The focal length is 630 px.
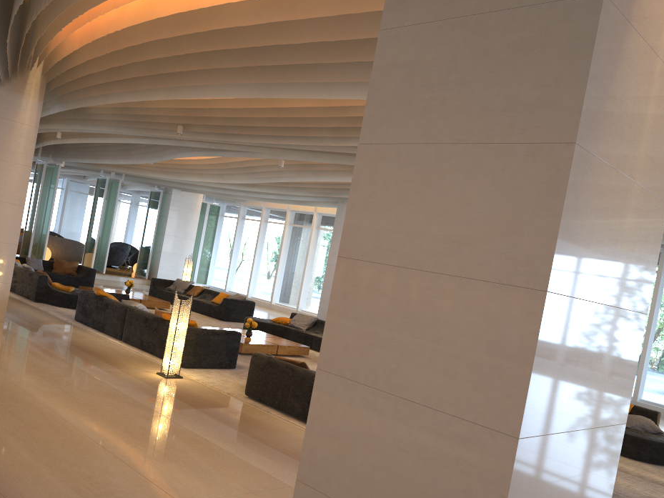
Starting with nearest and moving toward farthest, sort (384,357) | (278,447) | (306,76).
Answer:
(384,357) → (278,447) → (306,76)

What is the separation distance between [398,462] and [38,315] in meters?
10.3

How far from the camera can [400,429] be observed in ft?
9.84

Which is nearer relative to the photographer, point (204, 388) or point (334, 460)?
point (334, 460)

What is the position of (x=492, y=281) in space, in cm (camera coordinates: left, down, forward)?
(-71, 15, 277)

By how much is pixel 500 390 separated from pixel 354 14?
390 cm

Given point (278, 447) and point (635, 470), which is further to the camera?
point (635, 470)

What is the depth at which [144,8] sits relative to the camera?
6.72m

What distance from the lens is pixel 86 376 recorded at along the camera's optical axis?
7632 millimetres

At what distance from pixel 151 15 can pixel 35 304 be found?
26.7 feet

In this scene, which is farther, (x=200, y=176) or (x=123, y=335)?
(x=200, y=176)

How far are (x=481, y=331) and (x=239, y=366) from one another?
24.9 feet

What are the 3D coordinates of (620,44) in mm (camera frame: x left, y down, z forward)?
(-1271, -899, 2788)

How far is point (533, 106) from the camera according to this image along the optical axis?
2768 mm

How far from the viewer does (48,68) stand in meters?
9.73

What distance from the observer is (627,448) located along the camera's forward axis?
8.20 metres

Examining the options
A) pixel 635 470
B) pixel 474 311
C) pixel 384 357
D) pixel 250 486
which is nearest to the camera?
pixel 474 311

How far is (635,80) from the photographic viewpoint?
2942 mm

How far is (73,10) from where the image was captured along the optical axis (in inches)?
283

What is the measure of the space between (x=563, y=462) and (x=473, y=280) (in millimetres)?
985

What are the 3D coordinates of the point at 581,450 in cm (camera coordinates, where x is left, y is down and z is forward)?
(-124, 100, 304)

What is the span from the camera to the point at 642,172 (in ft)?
10.3

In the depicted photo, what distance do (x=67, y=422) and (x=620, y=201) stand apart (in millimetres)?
4996
